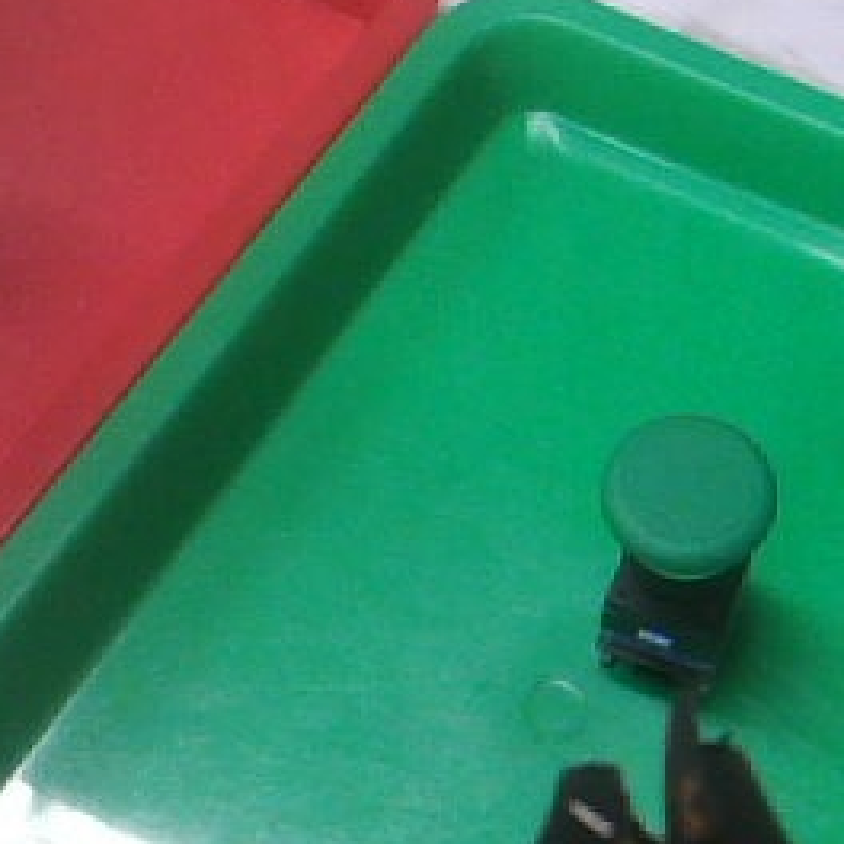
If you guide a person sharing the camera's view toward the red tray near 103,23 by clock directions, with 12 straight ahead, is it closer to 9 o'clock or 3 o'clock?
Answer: 9 o'clock.
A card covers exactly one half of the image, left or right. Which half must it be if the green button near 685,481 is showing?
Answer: Left.
